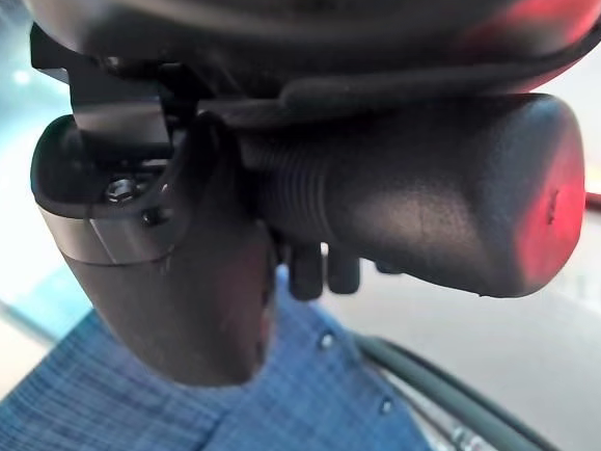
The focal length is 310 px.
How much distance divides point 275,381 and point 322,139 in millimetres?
162

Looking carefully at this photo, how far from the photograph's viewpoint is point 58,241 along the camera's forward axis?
57 millimetres

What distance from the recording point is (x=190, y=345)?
71 millimetres

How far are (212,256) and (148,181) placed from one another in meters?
0.018

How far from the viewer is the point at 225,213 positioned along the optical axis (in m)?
0.066

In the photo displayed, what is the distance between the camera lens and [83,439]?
0.340 feet

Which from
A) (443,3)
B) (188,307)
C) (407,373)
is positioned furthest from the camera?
(407,373)

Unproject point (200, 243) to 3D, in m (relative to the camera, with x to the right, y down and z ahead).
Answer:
(-0.019, 0.004, 0.061)

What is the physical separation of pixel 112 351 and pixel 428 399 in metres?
0.235

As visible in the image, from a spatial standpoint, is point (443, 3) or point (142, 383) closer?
point (443, 3)

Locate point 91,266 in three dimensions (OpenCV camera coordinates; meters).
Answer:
(-0.039, 0.008, 0.060)

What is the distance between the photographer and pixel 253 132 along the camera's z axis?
0.228ft

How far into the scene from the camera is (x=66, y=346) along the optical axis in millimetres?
99

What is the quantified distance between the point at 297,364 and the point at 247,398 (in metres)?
0.042

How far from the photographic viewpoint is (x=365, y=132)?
0.192 ft

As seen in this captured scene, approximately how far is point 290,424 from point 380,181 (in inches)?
7.38

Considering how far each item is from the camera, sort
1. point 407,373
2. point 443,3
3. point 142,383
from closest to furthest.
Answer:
point 443,3, point 142,383, point 407,373

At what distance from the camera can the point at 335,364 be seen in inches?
8.83

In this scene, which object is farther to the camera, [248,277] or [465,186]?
[248,277]

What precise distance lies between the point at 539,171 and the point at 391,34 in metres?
0.030

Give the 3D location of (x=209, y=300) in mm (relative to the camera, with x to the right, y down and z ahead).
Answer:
(-20, 16, 67)

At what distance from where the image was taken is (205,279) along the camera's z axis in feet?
0.211

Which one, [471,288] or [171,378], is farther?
[171,378]
